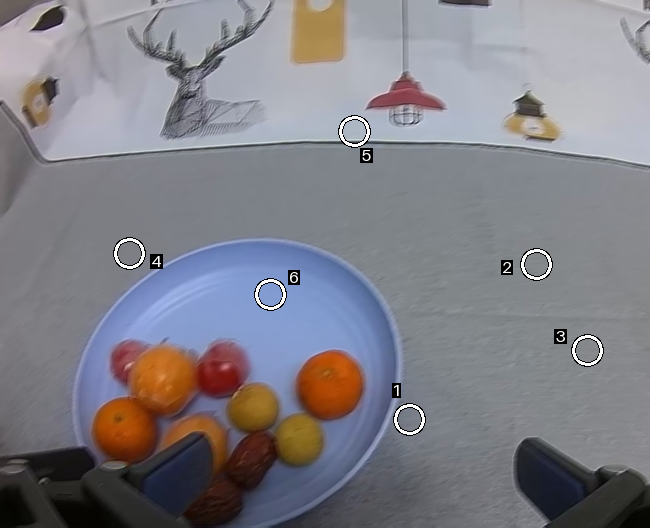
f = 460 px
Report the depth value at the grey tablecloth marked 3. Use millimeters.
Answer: 258 mm
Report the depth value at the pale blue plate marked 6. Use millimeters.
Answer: 308 mm
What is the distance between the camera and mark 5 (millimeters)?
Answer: 459 mm
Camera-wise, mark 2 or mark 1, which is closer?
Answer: Mark 1
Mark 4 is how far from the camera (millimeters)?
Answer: 364 mm
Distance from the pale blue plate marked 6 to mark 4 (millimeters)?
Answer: 142 mm
